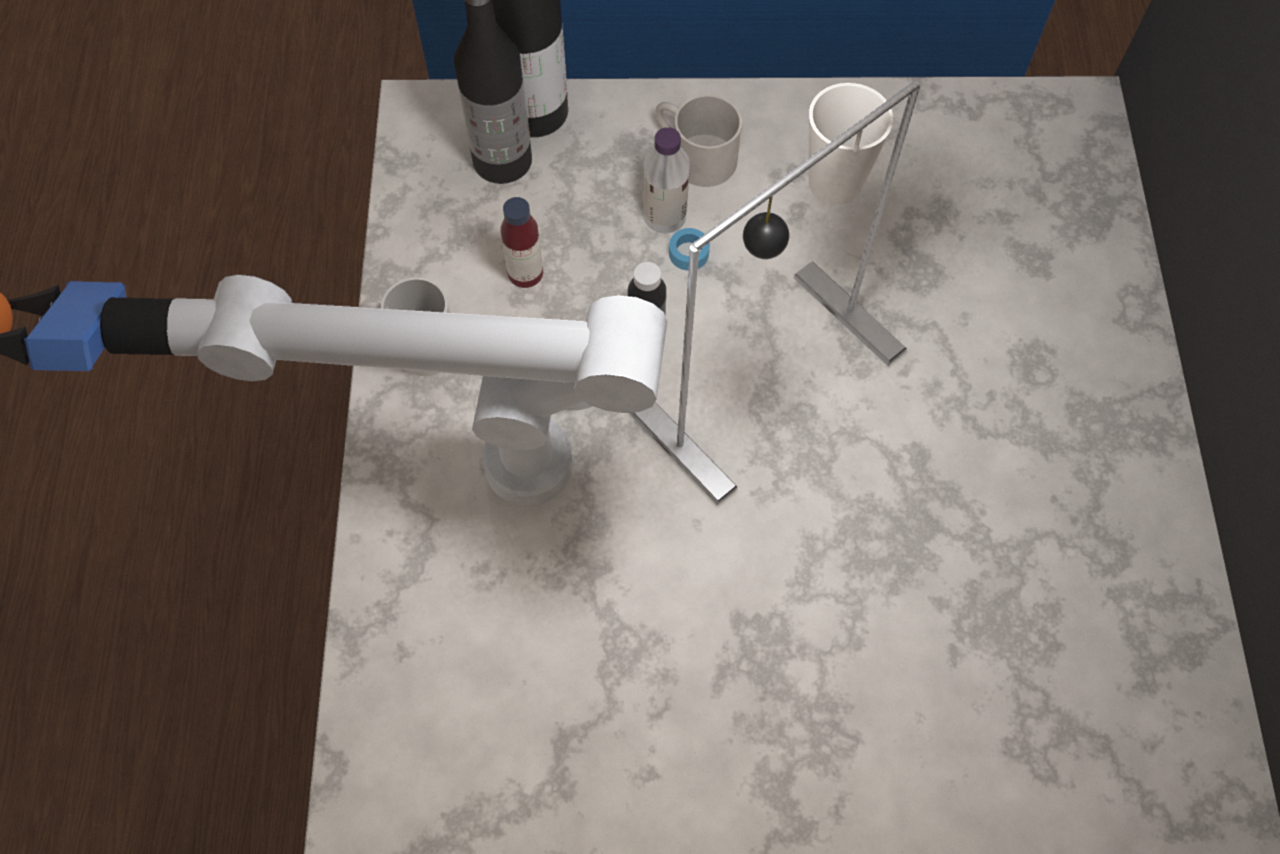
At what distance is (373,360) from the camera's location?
1.241m

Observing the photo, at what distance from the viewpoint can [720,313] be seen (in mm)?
1529

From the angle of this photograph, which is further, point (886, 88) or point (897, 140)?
point (886, 88)

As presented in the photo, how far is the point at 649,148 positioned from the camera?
163.4 cm

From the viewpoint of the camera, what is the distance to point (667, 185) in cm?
148.9

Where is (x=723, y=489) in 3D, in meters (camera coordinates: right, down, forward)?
(0.093, 0.069, 1.417)

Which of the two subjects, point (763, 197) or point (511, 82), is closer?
point (763, 197)

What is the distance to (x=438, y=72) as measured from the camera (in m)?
2.132

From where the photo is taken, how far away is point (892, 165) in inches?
49.59

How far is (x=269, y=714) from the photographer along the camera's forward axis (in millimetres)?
2141

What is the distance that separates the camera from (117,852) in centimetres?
204.5

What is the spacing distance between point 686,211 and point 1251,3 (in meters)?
0.651

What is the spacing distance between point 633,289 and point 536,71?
0.311 meters

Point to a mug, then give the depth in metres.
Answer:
(706,129), 1.629 metres

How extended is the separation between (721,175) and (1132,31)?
5.374 ft

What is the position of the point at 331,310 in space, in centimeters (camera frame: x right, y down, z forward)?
(-30.4, -11.5, 125.7)

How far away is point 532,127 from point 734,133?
257mm

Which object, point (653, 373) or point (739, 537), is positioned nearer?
point (653, 373)
